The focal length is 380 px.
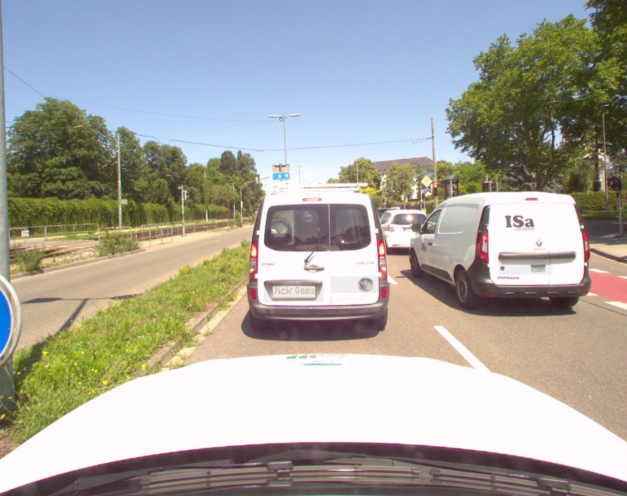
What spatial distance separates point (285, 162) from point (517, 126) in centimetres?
2231

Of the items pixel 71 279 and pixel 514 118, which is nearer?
pixel 71 279

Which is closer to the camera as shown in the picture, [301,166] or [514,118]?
[514,118]

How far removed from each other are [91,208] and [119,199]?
16.5 feet

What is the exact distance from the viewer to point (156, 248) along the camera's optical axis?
18.3 metres

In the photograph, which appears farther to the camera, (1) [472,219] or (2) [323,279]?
(1) [472,219]

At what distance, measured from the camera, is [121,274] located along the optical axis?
1028 centimetres

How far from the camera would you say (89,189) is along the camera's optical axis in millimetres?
40536

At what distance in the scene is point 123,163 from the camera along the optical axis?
42681 millimetres

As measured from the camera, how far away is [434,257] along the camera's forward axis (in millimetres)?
7433

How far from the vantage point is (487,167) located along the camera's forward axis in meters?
44.7

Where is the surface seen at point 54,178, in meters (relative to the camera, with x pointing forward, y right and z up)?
(45.86, -31.56, 8.32)

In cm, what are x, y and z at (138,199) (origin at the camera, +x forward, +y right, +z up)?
(5367, -2476, 676)

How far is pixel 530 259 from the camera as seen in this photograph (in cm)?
547

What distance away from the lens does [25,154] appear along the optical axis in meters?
43.3

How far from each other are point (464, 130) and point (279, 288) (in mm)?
40219

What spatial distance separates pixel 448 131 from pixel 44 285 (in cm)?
3900

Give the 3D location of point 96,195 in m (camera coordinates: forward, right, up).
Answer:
(43.52, -25.03, 6.02)

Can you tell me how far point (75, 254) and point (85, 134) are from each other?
29835 mm

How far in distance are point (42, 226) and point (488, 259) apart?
3462 cm

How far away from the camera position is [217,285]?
6887 millimetres

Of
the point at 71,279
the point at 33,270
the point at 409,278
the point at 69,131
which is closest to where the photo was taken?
the point at 409,278

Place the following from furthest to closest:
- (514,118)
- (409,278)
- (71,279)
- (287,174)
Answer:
(514,118), (287,174), (71,279), (409,278)
